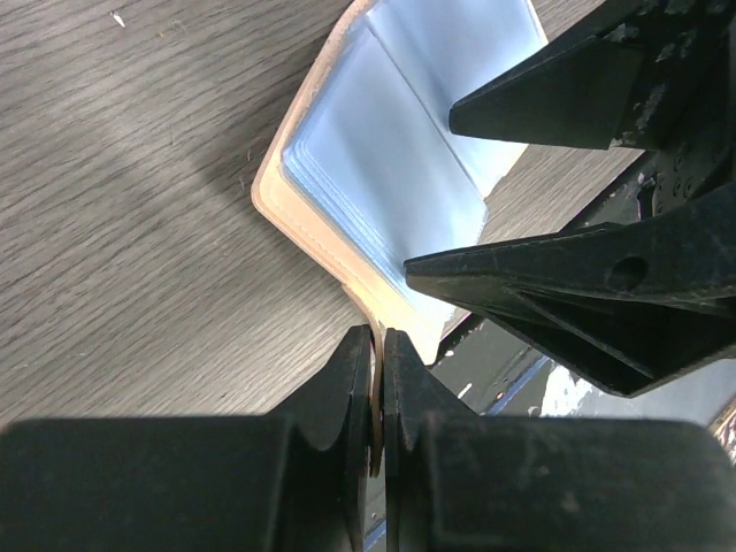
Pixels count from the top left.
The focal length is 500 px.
What's the z-distance of the spot at (168, 265) from the camera (centimeters)?
=> 15.7
depth from camera for the spot at (592, 159)
Measure in centimeters.
=> 28.0
How far from the camera would you say the spot at (225, 303) is (centimeters)?
=> 17.1
Determine whether the spot at (665, 242) or the spot at (665, 36) is closer to the camera.
=> spot at (665, 242)
Is the spot at (452, 139) further back in the scene than the spot at (685, 45)? True or false?
=> true
